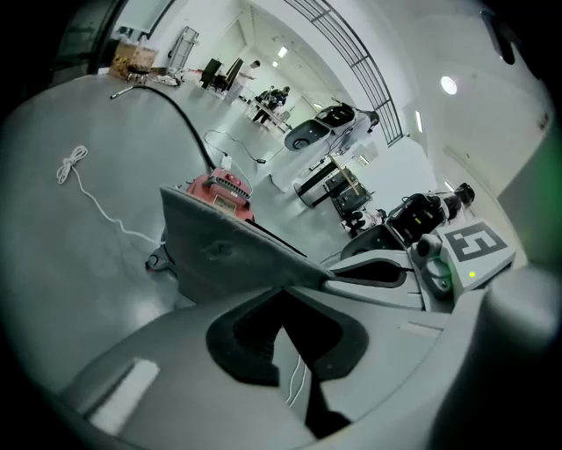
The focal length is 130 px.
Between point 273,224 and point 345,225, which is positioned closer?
point 273,224

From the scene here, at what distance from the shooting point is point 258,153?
1.919 m

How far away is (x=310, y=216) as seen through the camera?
2030mm

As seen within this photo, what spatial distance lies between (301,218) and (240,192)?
57.03 inches

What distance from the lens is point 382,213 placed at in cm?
326.9

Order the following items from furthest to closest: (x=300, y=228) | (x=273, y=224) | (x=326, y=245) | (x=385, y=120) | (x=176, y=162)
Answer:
(x=385, y=120) > (x=326, y=245) > (x=300, y=228) > (x=273, y=224) > (x=176, y=162)

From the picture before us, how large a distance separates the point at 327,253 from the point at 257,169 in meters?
1.464

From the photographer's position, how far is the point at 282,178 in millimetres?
1612

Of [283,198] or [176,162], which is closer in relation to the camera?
[176,162]

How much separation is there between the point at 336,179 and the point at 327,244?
122.70 inches

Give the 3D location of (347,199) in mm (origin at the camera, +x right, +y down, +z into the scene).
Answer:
(2016, -718, 3783)

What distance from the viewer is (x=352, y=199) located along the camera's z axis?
3.642 m

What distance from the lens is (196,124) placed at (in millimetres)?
1132

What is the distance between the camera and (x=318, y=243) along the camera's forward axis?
1.742 meters

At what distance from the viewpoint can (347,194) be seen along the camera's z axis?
3.876m

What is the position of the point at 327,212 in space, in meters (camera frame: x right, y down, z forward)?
(1.044, -0.234, 2.933)

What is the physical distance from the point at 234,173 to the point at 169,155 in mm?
572

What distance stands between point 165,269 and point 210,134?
1.450 meters

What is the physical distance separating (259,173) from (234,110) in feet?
7.828

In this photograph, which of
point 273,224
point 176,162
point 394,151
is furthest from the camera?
point 394,151

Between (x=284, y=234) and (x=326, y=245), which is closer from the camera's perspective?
(x=284, y=234)

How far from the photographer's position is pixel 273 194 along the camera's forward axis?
1.532 m

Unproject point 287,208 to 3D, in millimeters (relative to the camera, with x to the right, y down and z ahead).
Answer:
(74, -167, 1598)
